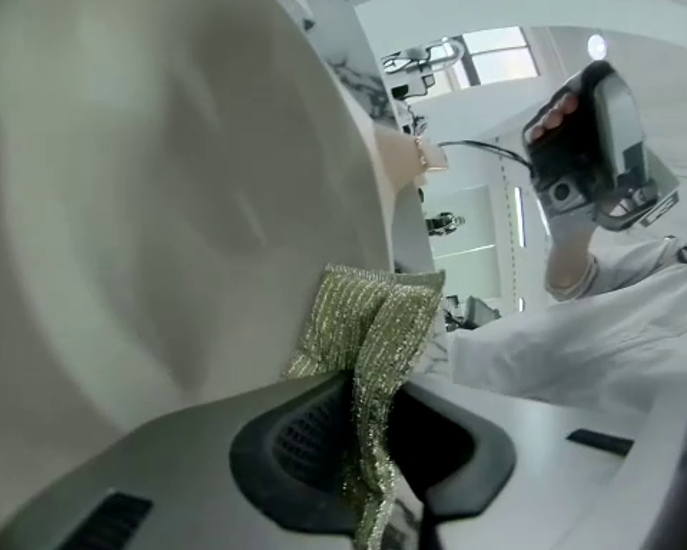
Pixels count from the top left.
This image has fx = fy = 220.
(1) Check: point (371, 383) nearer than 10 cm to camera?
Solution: yes
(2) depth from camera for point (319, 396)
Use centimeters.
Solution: 8 cm
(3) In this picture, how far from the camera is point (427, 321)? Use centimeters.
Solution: 9 cm
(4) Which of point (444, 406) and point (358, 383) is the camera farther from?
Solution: point (358, 383)
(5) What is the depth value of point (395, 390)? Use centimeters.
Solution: 8 cm
